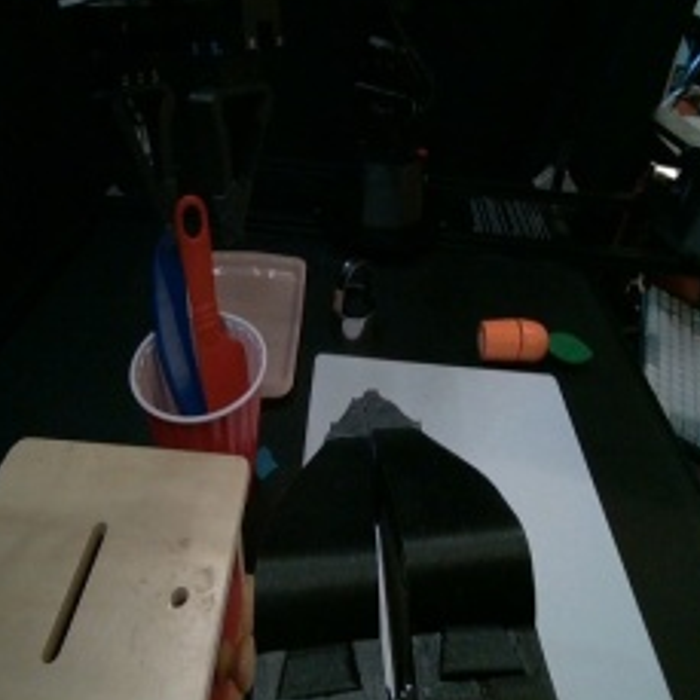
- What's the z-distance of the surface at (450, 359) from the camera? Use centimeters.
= 52.1
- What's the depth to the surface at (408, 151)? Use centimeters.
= 65.0
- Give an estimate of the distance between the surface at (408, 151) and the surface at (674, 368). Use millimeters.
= 475
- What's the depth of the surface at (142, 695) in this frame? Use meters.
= 0.203
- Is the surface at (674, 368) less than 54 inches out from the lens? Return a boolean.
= True
